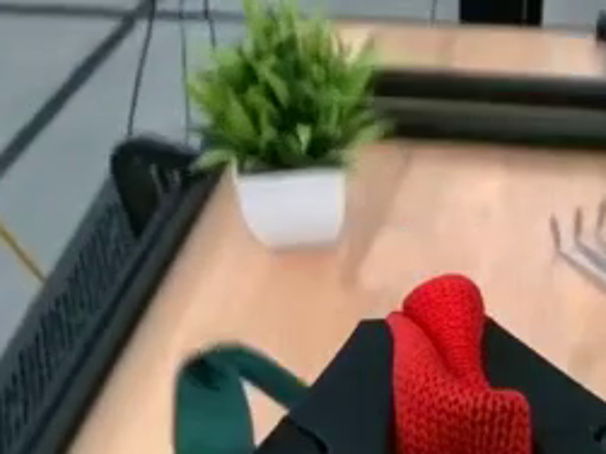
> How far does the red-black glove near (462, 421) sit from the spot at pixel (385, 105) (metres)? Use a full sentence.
The distance of the spot at pixel (385, 105) from the red-black glove near (462, 421) is about 0.540 metres.
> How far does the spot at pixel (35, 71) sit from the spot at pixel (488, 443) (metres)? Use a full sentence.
The distance of the spot at pixel (488, 443) from the spot at pixel (35, 71) is about 2.689 metres.
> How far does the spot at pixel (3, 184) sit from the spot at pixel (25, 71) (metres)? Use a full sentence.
The distance of the spot at pixel (25, 71) from the spot at pixel (3, 184) is about 0.616 metres.
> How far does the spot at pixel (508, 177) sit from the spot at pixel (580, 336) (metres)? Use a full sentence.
The distance of the spot at pixel (580, 336) from the spot at pixel (508, 177) is about 0.145 metres.
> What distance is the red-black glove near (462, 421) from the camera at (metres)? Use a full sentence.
The estimated depth of the red-black glove near (462, 421) from the camera is 0.077 metres.
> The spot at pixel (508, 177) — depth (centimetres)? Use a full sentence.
In camera coordinates, the spot at pixel (508, 177) has a depth of 54.1 centimetres.
